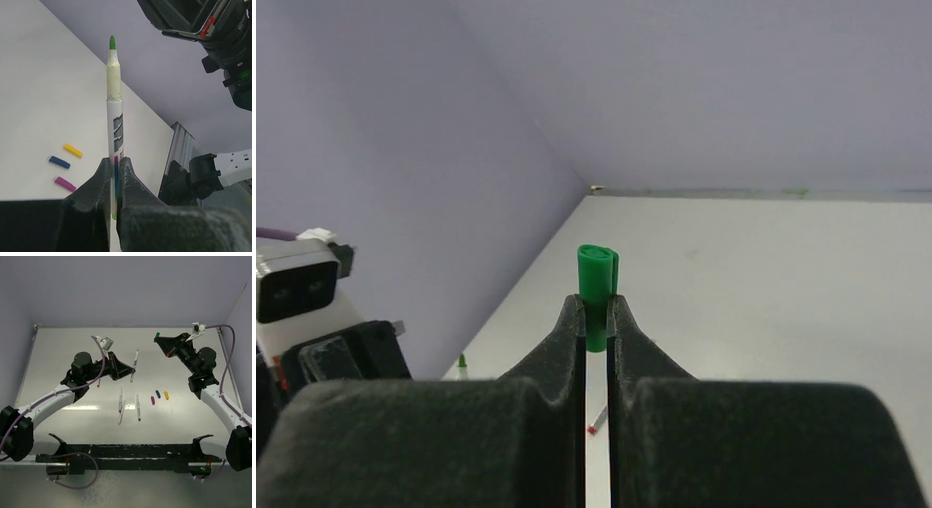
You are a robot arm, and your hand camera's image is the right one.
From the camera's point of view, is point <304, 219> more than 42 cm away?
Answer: Yep
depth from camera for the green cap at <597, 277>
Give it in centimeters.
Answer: Approximately 13.7 cm
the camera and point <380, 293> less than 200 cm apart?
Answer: Yep
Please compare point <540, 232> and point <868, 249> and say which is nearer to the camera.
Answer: Point <868, 249>
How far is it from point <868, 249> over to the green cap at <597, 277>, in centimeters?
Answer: Approximately 45.3 cm
